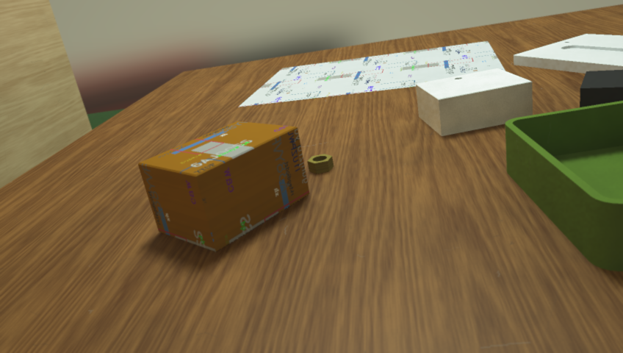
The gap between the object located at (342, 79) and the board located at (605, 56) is 12 millimetres.
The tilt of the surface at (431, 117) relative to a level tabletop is 90 degrees.
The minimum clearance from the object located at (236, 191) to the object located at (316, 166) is 29 millimetres.
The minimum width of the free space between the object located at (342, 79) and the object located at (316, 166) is 209 millimetres.
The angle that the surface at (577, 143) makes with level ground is 90 degrees.
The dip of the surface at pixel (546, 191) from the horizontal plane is 90 degrees.
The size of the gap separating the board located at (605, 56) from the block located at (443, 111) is 106 millimetres.
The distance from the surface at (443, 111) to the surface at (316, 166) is 109 millimetres.
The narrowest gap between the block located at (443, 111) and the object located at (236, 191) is 127 millimetres.
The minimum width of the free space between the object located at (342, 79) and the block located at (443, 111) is 89 millimetres.
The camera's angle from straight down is 68 degrees.
